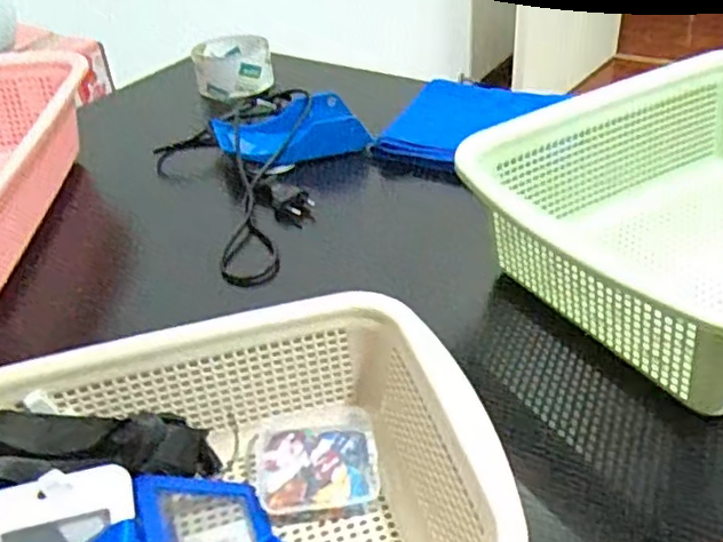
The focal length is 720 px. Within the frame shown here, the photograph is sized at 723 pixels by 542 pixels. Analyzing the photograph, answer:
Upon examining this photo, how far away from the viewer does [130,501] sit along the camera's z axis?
341 mm

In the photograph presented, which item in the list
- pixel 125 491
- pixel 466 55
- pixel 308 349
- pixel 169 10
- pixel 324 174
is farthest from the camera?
pixel 466 55

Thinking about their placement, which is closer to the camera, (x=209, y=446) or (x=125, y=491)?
(x=125, y=491)

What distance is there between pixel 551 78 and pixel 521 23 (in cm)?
19.1

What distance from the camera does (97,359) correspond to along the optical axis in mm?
393

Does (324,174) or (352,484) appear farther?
(324,174)

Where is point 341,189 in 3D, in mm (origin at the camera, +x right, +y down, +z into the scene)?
(-19, -76, 671)

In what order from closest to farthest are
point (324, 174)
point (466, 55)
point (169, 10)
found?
point (324, 174), point (169, 10), point (466, 55)

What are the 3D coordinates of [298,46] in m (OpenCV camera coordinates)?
(-0.157, -0.555, 1.781)

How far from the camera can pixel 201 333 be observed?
1.317 feet

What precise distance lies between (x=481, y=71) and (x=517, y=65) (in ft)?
0.86

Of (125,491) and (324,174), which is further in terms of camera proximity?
(324,174)

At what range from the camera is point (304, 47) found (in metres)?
1.80

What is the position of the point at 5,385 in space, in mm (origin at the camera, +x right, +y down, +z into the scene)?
(-186, 60, 377)

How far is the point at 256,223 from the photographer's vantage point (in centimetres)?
63.3

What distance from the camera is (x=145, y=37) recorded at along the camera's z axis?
139.9cm

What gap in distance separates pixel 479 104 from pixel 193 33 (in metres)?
0.95

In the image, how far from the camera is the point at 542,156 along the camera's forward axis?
54.7 cm

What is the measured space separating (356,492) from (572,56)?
2042 millimetres

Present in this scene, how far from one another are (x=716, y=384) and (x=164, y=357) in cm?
31.0

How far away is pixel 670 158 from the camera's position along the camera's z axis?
62.3 cm

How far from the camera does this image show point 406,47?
2054mm
